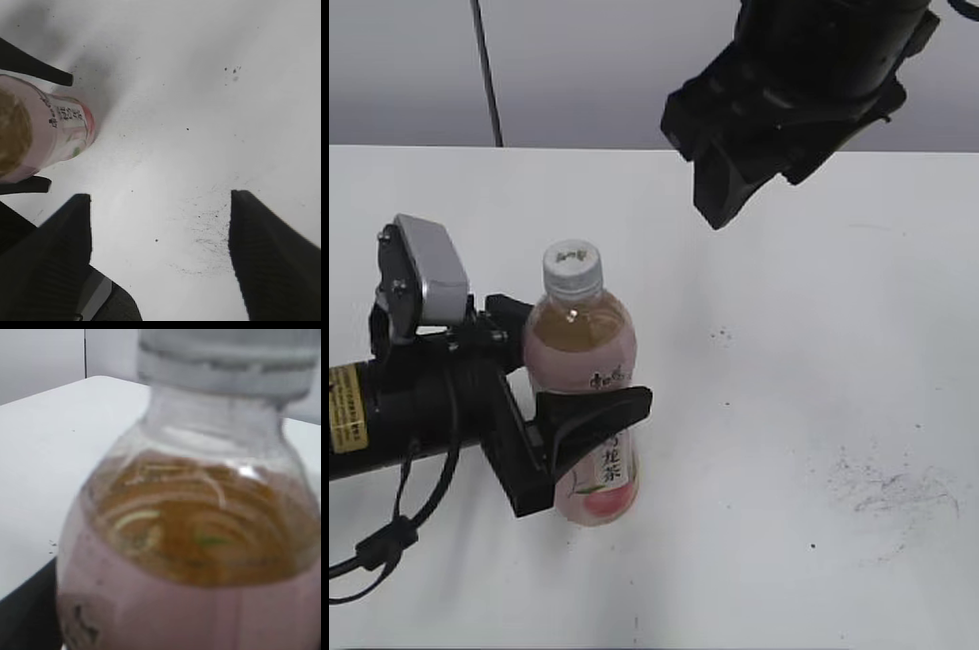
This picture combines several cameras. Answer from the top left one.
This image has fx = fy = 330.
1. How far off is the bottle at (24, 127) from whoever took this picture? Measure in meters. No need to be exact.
It's roughly 0.18 m from the lens.
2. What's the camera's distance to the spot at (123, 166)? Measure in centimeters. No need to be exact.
Looks like 35 cm.
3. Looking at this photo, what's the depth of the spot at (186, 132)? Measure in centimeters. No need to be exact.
Roughly 34 cm.
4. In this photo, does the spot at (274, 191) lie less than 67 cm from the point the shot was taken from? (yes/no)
yes
